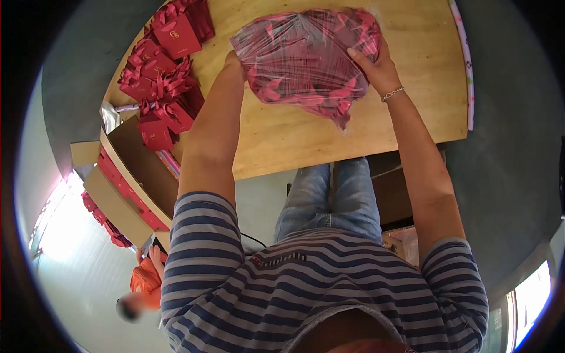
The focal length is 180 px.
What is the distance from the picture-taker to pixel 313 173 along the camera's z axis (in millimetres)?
683

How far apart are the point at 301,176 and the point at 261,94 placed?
1.249 feet

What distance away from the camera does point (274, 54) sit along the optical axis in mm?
282

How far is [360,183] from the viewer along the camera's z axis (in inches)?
24.04

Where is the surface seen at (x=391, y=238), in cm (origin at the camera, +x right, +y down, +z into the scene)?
(47.5, 31.8, 81.2)

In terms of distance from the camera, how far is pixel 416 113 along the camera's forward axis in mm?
254

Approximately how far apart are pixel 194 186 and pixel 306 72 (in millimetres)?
278

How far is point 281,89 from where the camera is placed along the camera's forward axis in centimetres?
33.1

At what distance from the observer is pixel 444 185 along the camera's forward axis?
228 mm

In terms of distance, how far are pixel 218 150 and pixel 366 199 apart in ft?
1.586

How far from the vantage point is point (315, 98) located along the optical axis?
13.21 inches

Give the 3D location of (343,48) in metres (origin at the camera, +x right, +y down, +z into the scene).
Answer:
(0.081, -0.233, 0.262)

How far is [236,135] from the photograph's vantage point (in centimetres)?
30.7

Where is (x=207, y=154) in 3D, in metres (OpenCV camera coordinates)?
(-0.136, -0.033, 0.242)

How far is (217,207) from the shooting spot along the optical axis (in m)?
0.196

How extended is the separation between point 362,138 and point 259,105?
0.345m
